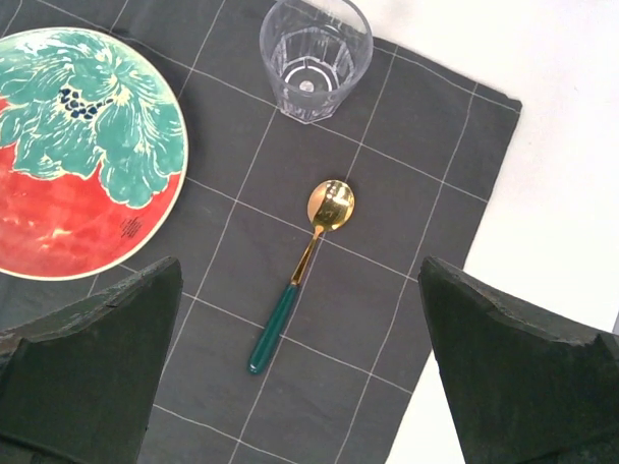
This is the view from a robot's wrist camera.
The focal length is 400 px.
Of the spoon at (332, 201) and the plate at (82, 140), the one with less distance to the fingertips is the spoon.
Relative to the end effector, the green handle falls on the left.
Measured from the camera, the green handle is 14 inches away.
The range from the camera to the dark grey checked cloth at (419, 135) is 15 inches.
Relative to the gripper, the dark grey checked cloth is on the right.
